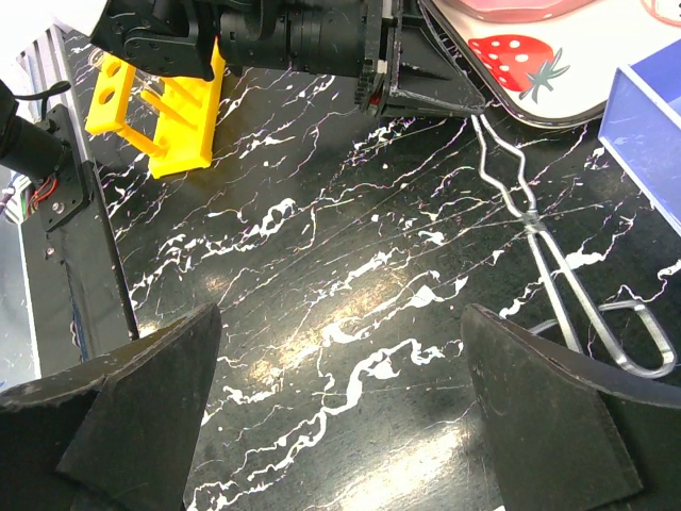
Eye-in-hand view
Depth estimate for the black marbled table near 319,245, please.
14.3 in from the camera.
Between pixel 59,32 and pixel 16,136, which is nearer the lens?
Closer: pixel 16,136
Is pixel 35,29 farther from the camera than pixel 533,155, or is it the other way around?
Pixel 35,29 is further away.
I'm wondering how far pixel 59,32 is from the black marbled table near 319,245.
It comes to 25.4 in.
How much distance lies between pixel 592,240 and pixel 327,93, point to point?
They're about 10.8 in apart.
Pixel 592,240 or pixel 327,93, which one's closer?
Looks like pixel 592,240.
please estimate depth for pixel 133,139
I'd estimate 16.4 in.
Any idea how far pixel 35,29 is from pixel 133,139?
They're about 18.6 in apart.
